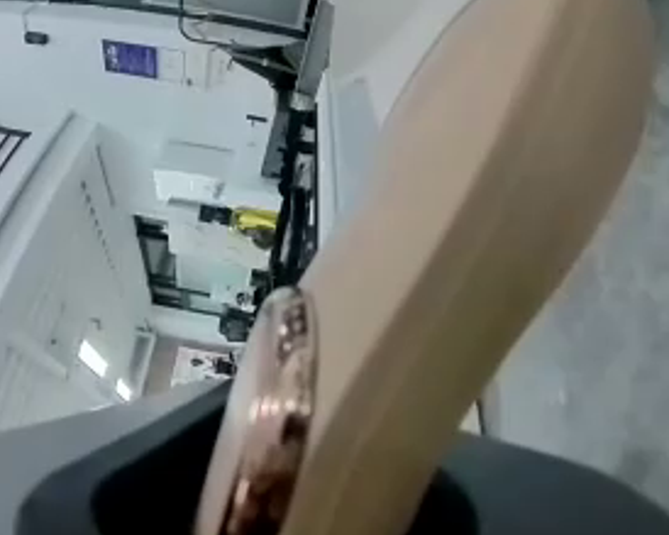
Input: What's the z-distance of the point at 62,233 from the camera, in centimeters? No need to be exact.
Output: 308 cm
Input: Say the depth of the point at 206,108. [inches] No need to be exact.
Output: 105 in
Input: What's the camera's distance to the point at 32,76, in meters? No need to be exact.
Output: 2.20 m
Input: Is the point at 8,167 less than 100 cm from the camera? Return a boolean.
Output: false
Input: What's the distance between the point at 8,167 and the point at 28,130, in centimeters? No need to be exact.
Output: 78 cm
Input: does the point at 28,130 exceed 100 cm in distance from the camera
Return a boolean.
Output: true
